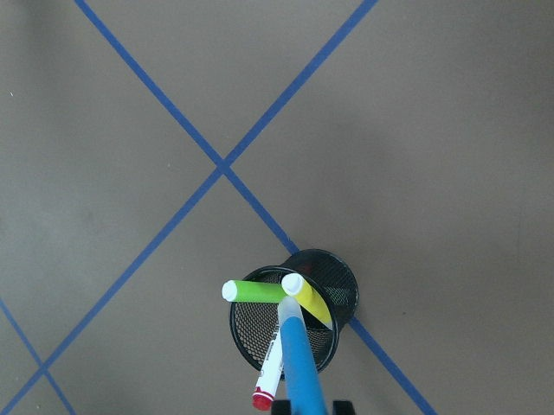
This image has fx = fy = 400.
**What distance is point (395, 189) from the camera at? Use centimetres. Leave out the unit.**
36.1

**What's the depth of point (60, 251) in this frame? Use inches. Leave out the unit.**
20.5

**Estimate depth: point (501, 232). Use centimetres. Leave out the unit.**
33.1

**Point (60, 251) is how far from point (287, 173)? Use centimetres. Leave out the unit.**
33.2

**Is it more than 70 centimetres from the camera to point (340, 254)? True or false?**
False

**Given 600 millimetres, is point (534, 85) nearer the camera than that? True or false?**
True

